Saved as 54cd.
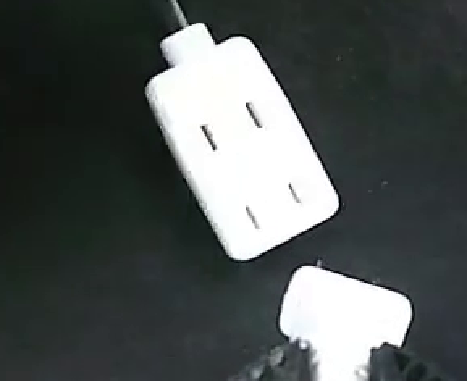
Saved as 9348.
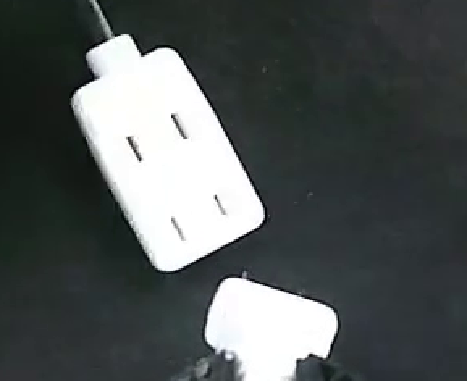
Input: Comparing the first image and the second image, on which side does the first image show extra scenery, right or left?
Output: Left
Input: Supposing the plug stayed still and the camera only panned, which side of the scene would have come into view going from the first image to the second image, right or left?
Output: Right
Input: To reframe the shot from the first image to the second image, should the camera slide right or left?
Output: Right
